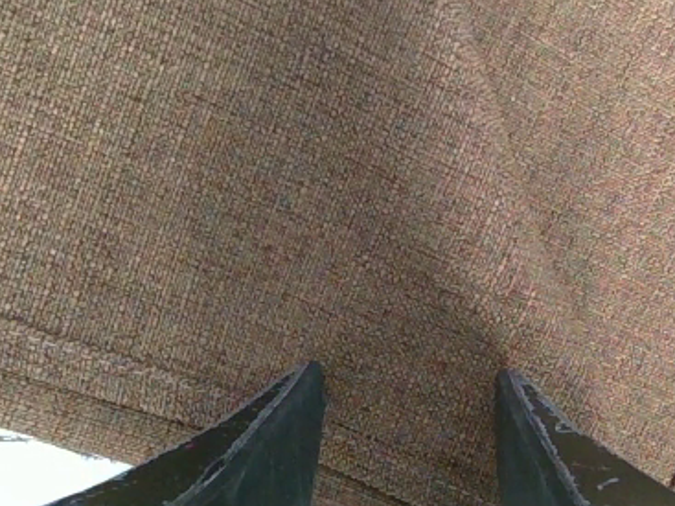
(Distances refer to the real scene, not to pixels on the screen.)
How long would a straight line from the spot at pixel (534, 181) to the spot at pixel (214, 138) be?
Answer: I'd say 6.7 cm.
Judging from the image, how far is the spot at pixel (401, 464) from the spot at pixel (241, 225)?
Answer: Straight line: 6.1 cm.
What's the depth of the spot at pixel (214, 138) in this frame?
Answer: It's roughly 14.0 cm from the lens.
